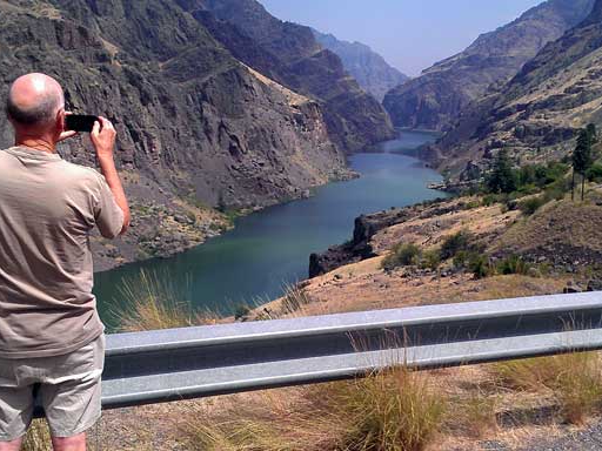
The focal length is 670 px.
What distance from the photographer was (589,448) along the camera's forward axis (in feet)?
11.7

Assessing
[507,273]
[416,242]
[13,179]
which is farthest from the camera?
[416,242]

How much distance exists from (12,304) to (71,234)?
0.32 meters

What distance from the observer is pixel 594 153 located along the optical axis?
2529 inches

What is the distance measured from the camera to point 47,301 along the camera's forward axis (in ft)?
7.91

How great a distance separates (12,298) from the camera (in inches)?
94.6

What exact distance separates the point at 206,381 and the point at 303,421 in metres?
0.57

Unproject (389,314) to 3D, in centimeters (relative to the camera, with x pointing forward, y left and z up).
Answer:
(359, -47, -48)

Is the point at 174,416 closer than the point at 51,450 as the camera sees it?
No

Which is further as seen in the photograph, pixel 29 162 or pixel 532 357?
pixel 532 357

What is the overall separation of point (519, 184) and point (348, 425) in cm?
5866

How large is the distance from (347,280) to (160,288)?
76.8 ft

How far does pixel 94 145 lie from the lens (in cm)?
275

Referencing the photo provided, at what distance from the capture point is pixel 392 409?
329 cm

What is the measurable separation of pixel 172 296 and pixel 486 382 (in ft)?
8.39

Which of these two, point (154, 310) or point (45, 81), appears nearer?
point (45, 81)

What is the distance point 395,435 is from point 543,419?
1117 mm

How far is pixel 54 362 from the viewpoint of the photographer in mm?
2455

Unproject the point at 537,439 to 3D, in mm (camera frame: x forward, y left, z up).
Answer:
(3631, -1276, -1156)

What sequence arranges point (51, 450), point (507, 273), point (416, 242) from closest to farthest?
point (51, 450) → point (507, 273) → point (416, 242)

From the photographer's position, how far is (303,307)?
5658 millimetres

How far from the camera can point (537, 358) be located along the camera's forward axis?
170 inches

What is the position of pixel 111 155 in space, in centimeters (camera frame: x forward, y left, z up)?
(274, 78, 29)
